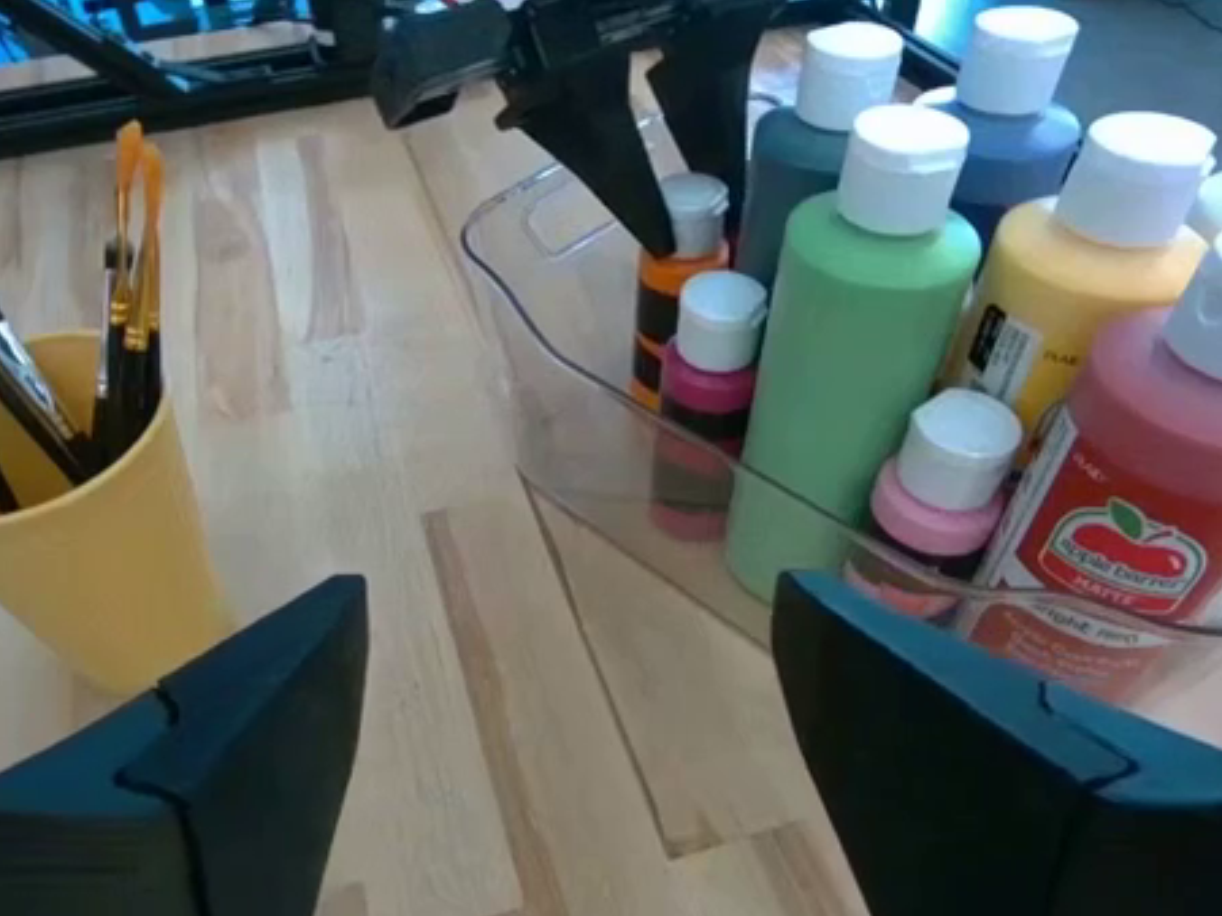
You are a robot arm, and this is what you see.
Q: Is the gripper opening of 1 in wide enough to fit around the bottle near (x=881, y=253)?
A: No
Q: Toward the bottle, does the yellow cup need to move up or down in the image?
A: Up
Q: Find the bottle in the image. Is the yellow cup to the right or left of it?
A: Left
